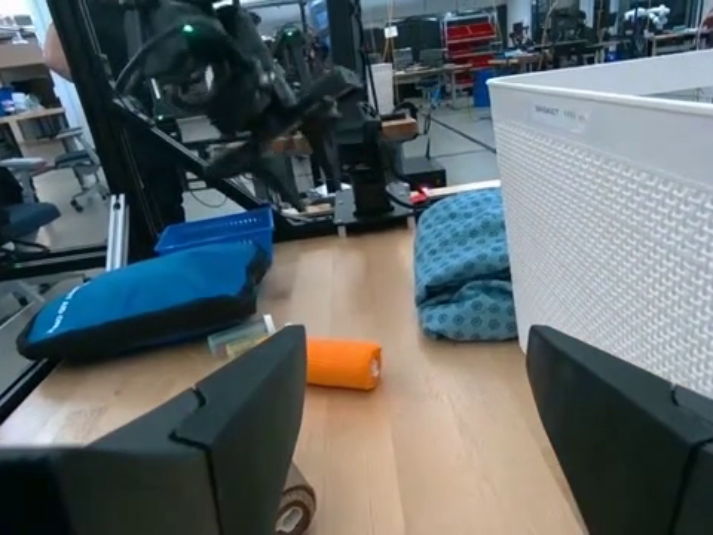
[request] When painting this scene from back to front, would the brown textured roll at (299, 503) be painted after the blue pouch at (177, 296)?
[A] no [B] yes
[reply] B
[request] Would swinging the camera right bring the blue pouch closer to the middle of the image?
[A] yes [B] no
[reply] B
[request] If this image were rotated 180 degrees, which side of the gripper would the brown textured roll at (299, 503) be on, right or left?
[A] left [B] right
[reply] B
[request] Explaining to a person looking back at the camera: is the brown textured roll at (299, 503) on their left or right relative to the blue pouch?
[A] right [B] left
[reply] B
[request] Suppose a haze effect is added that grows stronger toward the top of the picture; which of the blue pouch or the brown textured roll at (299, 503) looks hazier?
[A] the brown textured roll [B] the blue pouch
[reply] B
[request] Scanning this photo from bottom to top, which of the brown textured roll at (299, 503) or the blue pouch do you reach last?
[A] the blue pouch [B] the brown textured roll
[reply] A
